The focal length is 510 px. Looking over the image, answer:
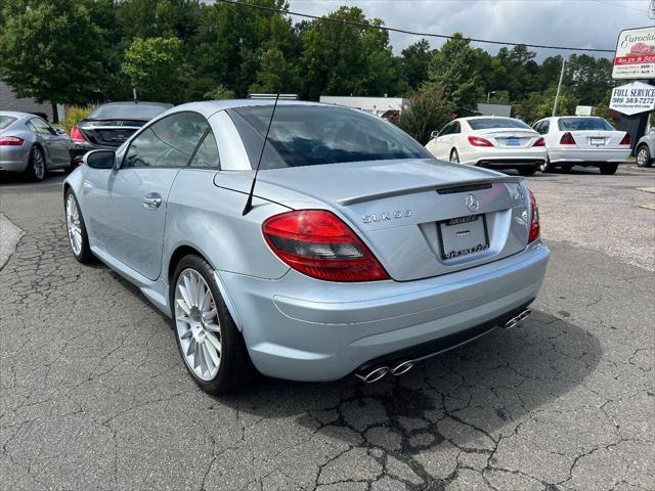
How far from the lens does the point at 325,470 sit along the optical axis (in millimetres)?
2137

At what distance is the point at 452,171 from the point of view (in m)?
2.73

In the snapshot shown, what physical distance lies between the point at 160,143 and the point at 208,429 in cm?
197

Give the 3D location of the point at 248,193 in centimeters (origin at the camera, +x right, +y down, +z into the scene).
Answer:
(-37, -24, 235)

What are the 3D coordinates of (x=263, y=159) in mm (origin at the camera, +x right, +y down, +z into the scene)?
(-333, -450, 2643)

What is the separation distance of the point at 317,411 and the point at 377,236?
101 cm

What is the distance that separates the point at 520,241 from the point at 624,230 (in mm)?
4566

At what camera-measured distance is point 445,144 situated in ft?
41.6

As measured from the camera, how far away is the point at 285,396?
106 inches

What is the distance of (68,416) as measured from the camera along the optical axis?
2492mm

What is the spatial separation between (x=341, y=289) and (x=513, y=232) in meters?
1.09

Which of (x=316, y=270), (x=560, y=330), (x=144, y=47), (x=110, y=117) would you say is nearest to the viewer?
(x=316, y=270)

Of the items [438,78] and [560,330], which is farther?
[438,78]

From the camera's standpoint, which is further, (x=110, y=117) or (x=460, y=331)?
(x=110, y=117)

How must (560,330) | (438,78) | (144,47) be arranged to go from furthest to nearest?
(438,78) → (144,47) → (560,330)

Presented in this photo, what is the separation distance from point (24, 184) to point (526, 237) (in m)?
10.2

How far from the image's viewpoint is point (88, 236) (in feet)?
14.7

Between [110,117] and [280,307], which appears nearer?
[280,307]

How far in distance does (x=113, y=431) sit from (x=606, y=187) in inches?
409

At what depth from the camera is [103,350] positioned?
318 cm

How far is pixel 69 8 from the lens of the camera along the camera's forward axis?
138ft

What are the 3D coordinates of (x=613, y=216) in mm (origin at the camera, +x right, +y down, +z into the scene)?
(4058, -414, 7199)

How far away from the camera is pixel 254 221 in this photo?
224cm
